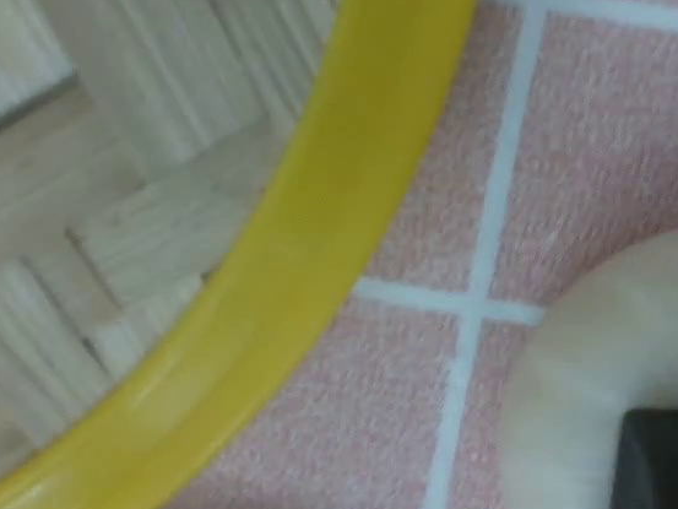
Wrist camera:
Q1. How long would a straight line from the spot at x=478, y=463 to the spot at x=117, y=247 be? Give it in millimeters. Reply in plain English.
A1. The real-world distance between the spot at x=478, y=463 and the spot at x=117, y=247 is approximately 57 millimeters.

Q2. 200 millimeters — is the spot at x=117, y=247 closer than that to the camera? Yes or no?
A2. Yes

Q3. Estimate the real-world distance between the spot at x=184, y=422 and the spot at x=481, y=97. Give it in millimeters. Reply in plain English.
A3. Taking depth into account, the spot at x=184, y=422 and the spot at x=481, y=97 are 53 millimeters apart.

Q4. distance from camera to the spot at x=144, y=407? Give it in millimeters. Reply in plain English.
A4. The range from the camera to the spot at x=144, y=407 is 127 millimeters.

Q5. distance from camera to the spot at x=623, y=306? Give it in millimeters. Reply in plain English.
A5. Looking through the camera, the spot at x=623, y=306 is about 120 millimeters away.

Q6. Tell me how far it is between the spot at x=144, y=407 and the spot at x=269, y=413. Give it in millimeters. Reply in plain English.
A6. The distance separating the spot at x=144, y=407 and the spot at x=269, y=413 is roughly 24 millimeters.

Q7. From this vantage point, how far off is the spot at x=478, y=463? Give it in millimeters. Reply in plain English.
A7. The distance from the camera to the spot at x=478, y=463 is 147 millimeters.

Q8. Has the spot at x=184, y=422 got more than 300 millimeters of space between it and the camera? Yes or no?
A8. No

